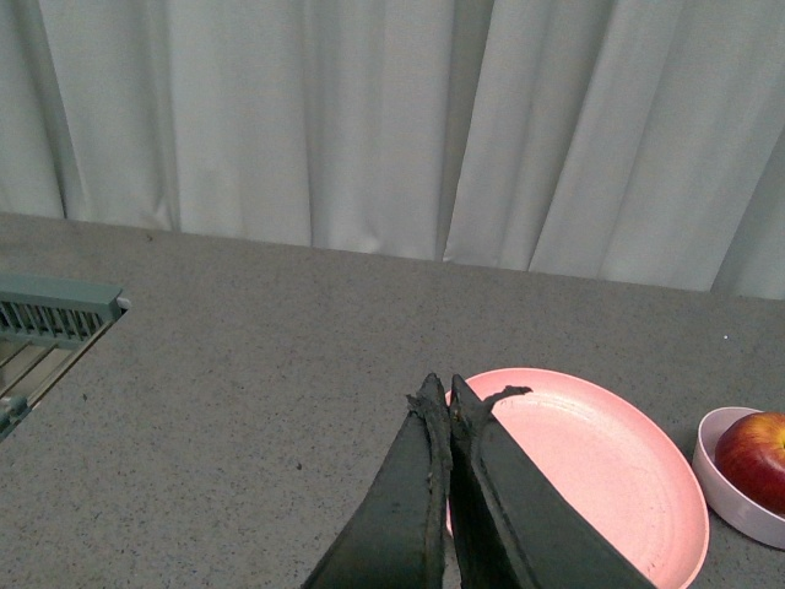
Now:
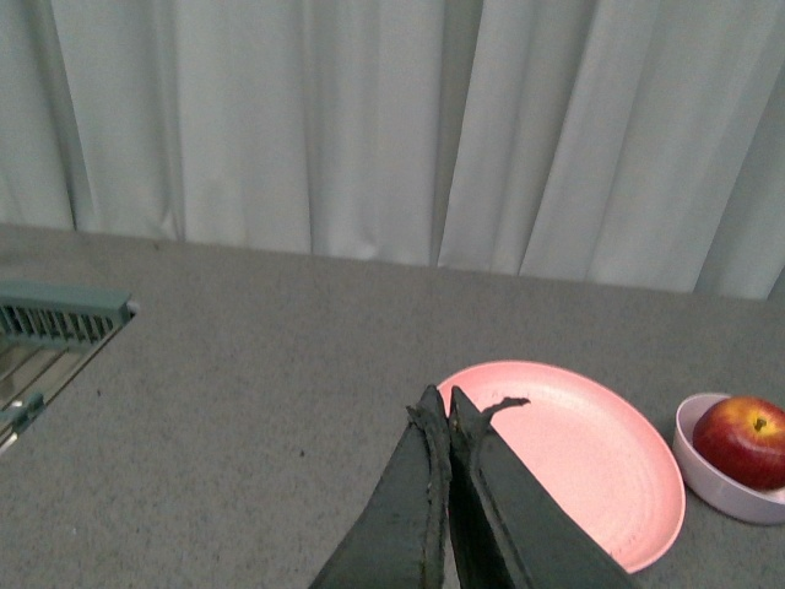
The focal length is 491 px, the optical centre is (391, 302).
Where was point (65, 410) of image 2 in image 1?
[49, 416]
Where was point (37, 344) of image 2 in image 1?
[25, 339]
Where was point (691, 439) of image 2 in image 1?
[713, 457]
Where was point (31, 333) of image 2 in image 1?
[18, 328]
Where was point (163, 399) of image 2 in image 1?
[153, 404]
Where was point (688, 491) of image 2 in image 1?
[711, 513]
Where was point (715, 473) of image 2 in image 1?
[741, 495]
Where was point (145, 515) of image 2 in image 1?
[131, 535]
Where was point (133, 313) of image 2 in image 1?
[124, 309]
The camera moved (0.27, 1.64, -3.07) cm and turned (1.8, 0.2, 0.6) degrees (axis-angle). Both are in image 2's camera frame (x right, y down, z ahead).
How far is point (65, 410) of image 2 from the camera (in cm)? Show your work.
Same point in image 1: (49, 416)
Lens distortion: small
Without the rotation = (49, 416) rotated by (-1.8, -0.2, -0.6) degrees = (45, 436)
Parallax in y = 436 - 410 = 26 px
Pixels from centre = 436 - 302 = 134 px
Depth = (focal length × move down - pixels from centre × move ahead) / parallax = (491 × 1.64 - 134 × (-3.07)) / 26 = (805.24 - (-411.38)) / 26 = 1216.62 / 26 = 46.8 cm
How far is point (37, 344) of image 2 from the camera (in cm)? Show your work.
Same point in image 1: (25, 339)
Lens distortion: small
Without the rotation = (25, 339) rotated by (-1.8, -0.2, -0.6) degrees = (22, 359)
Parallax in x = 22 - 37 = -15 px
Pixels from centre = 22 - 391 = -369 px
Depth = (focal length × move right - pixels from centre × move ahead) / parallax = (491 × 0.27 - (-369) × (-3.07)) / (-15) = (132.57 - 1132.83) / (-15) = -1000.26 / (-15) = 66.7 cm
